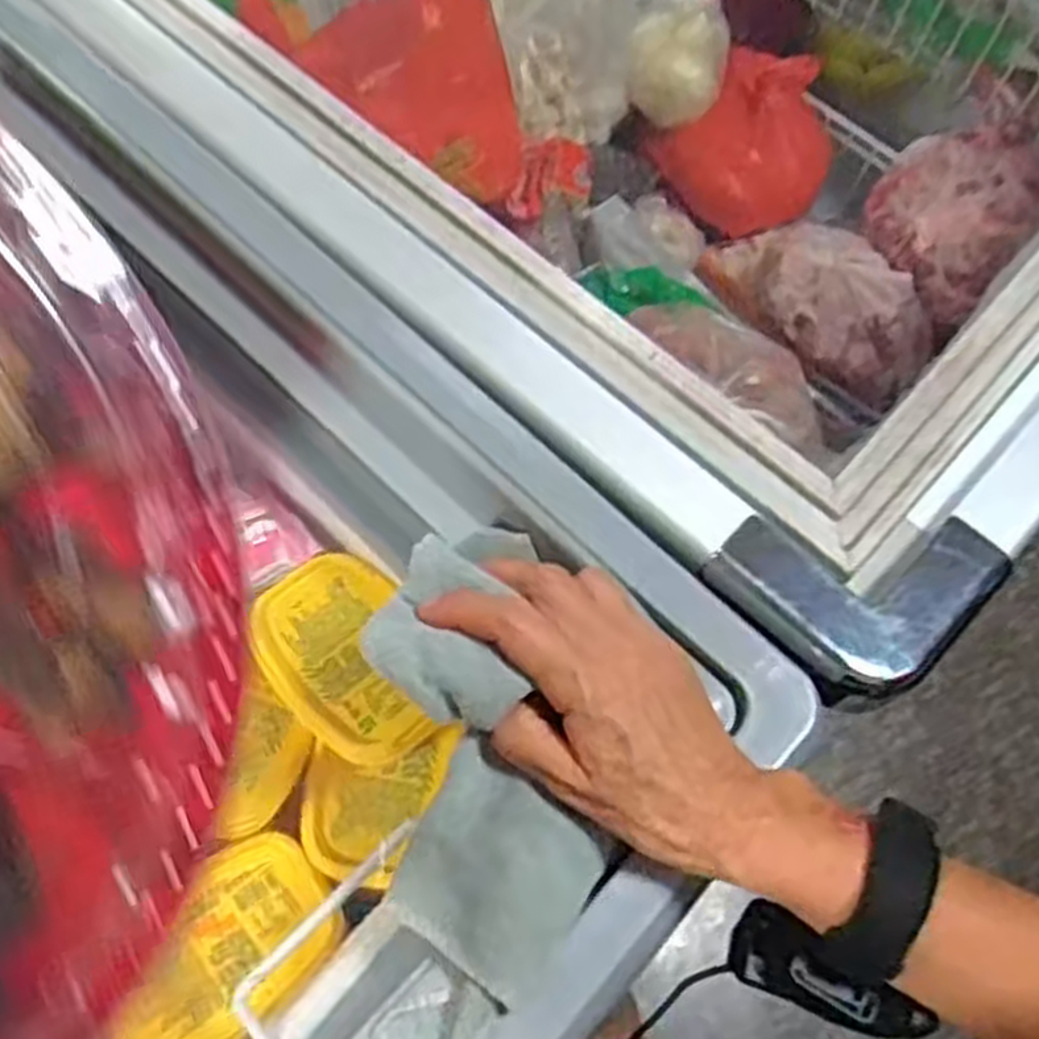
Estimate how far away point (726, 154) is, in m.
0.985
